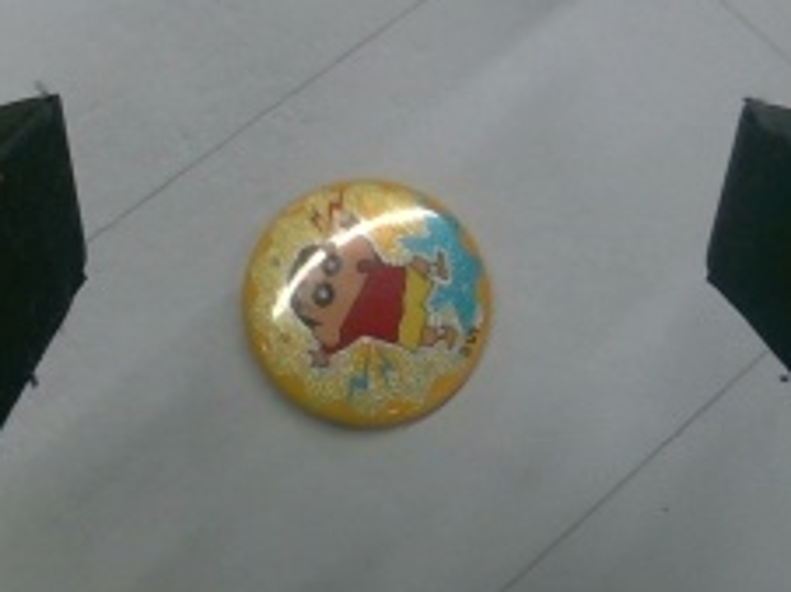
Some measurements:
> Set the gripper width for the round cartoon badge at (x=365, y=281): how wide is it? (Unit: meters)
That'd be about 0.043 meters.
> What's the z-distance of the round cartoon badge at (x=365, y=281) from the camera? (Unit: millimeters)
It's roughly 136 millimeters from the lens.
